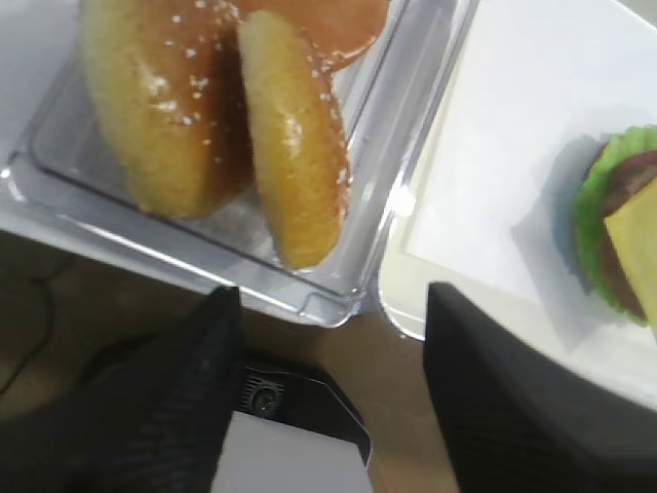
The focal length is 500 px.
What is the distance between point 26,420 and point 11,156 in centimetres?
17.8

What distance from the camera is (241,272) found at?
0.237m

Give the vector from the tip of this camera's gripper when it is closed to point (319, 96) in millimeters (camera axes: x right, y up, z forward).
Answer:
(-4, 69, 42)

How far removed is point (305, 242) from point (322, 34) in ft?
0.380

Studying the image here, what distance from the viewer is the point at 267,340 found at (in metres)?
1.056

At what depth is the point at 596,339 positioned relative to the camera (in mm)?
314

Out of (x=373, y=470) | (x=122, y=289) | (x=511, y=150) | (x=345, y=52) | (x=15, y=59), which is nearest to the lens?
(x=15, y=59)

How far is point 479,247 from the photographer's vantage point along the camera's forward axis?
0.286 metres

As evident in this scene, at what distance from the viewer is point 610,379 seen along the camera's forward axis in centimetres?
31.6

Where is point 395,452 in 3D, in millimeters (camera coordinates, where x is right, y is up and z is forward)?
(151, -525, 1161)

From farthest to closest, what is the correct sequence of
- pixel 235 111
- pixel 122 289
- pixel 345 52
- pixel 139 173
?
pixel 122 289, pixel 345 52, pixel 235 111, pixel 139 173

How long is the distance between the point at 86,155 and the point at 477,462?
0.642ft

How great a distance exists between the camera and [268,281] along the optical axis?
0.242 meters

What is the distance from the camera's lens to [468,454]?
9.2cm

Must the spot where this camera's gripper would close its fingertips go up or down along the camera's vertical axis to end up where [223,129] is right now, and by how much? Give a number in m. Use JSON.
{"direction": "up", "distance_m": 0.059}

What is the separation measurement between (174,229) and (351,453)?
79.5 cm

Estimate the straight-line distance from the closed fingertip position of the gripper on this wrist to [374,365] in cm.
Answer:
106.7

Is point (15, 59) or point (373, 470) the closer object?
point (15, 59)

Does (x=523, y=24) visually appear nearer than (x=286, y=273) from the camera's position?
No

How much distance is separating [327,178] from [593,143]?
23.0cm

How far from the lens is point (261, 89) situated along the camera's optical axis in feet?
0.495

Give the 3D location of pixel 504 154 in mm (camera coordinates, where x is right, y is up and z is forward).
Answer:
(102, 40, 296)

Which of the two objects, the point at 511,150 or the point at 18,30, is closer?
the point at 18,30

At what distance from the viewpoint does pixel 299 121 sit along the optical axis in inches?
6.08

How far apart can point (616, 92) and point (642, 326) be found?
149 mm

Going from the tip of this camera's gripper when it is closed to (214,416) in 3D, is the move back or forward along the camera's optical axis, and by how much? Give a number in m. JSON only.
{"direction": "back", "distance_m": 0.024}

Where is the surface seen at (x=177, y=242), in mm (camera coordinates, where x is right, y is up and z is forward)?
(-69, -9, 228)
